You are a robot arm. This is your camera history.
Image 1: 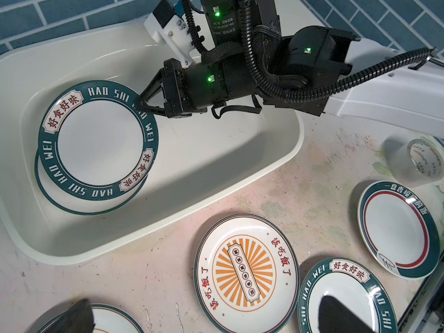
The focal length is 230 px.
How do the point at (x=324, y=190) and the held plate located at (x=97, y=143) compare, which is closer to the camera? Pretty sure it's the held plate located at (x=97, y=143).
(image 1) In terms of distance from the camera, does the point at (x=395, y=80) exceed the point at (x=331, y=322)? Yep.
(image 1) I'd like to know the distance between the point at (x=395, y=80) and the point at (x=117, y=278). 41.4 cm
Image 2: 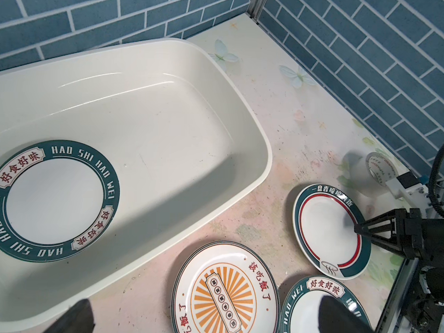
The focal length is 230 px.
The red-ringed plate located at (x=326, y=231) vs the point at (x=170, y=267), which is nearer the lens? Looks like the point at (x=170, y=267).
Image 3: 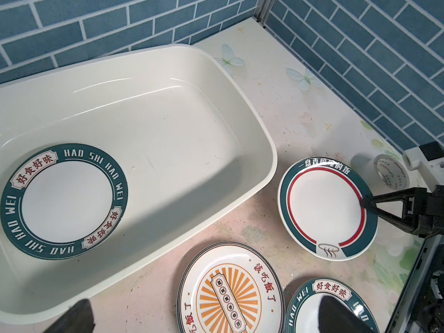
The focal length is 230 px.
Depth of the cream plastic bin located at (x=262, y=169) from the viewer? Maybe 42.5 cm.
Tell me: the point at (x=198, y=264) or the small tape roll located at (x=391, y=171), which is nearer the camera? It's the point at (x=198, y=264).
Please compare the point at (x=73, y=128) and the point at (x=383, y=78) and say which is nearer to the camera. It's the point at (x=73, y=128).
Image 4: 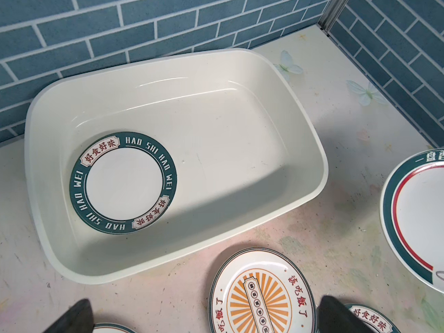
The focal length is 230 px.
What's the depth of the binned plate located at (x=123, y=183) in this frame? The depth is 40.7 cm.
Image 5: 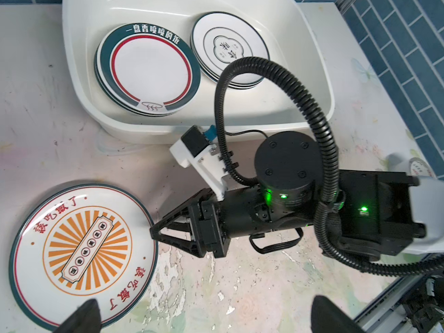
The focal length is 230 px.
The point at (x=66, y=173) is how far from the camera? Roughly 32.9 cm.
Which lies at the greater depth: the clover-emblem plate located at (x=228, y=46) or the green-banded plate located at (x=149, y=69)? The clover-emblem plate.
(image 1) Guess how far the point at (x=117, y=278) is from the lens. 34.0 cm or so.
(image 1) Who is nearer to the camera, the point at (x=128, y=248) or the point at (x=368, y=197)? Closer: the point at (x=128, y=248)
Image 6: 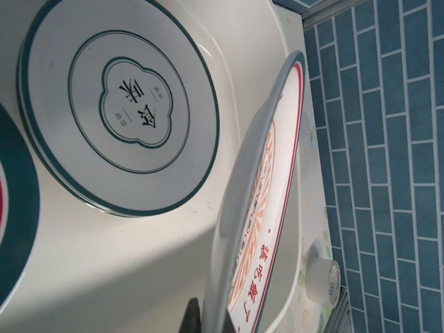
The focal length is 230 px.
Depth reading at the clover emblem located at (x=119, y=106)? Estimated at 19.5 cm.
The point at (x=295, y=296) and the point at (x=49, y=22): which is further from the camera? The point at (x=295, y=296).
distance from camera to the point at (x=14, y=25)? Maybe 15.0 cm.
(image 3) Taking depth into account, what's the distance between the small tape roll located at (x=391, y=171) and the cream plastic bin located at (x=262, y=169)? Around 35.1 cm, point to point.
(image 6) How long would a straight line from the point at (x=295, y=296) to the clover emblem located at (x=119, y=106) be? That's roughly 47.3 cm.
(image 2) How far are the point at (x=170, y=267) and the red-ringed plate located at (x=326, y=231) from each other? Looks like 32.8 cm.
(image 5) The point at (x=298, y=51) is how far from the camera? Around 53.7 cm.
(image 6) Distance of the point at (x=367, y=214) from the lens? It's 65.1 cm away.
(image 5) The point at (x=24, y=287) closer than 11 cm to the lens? Nope.
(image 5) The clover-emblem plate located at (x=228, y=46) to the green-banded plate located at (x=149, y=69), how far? Approximately 19.2 cm.
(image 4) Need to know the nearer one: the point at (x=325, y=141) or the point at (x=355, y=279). The point at (x=355, y=279), I think.
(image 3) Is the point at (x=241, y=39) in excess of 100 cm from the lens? Nope.
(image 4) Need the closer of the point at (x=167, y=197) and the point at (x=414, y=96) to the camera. Should be the point at (x=167, y=197).
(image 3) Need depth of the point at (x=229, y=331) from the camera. 36.0 cm, roughly.
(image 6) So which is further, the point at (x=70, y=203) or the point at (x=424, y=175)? The farther one is the point at (x=424, y=175).
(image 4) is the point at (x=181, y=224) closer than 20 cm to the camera Nope.
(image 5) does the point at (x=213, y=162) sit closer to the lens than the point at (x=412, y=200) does Nope.
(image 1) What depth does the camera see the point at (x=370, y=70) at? Looks like 22.7 cm.
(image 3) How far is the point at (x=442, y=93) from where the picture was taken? That's 60.3 cm.
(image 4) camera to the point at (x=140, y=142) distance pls 43.7 cm or so.
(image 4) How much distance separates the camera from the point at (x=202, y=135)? Close to 48.4 cm.
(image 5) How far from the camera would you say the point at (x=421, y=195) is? It's 21.9 cm away.
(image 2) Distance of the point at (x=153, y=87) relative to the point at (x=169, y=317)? Best guess: 40.5 cm.
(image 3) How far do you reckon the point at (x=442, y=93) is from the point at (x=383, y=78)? They're about 12.7 cm apart.
